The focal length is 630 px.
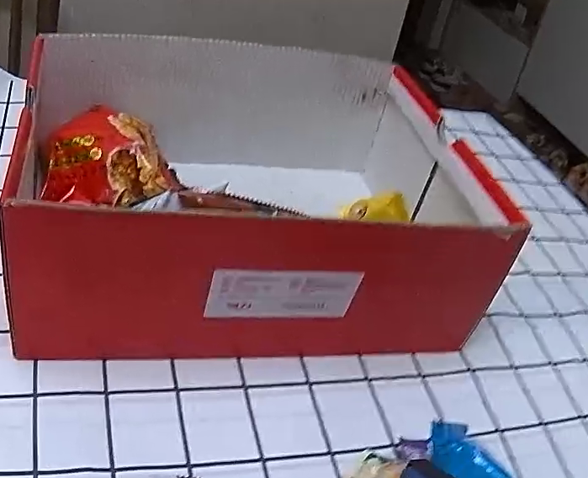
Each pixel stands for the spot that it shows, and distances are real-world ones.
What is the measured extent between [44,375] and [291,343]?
142mm

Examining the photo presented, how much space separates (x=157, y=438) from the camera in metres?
0.305

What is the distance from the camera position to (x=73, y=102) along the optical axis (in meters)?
0.446

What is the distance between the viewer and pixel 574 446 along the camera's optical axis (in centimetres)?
37.2

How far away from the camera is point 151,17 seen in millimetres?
1222

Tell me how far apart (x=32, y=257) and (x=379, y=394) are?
21.3 cm

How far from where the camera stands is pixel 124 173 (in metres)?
0.403

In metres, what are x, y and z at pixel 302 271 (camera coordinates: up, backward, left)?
(-0.016, -0.321, -0.004)

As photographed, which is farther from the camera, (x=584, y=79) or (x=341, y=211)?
(x=584, y=79)

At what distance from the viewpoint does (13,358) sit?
0.319 m

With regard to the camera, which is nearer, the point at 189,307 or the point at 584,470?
the point at 189,307

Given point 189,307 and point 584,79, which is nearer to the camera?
point 189,307

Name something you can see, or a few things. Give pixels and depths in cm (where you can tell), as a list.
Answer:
- red chip bag [103, 159]: 39.6 cm
- blue cookie packet [472, 465]
- yellow packet [375, 205]
- red box [170, 294]: 31.0 cm

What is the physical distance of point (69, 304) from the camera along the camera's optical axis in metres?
0.300

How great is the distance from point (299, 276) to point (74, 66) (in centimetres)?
24.1

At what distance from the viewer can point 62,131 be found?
40.5cm

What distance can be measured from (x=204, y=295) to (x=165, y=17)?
1.060 meters

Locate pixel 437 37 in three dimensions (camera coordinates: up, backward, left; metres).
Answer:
(1.076, -3.189, -0.780)
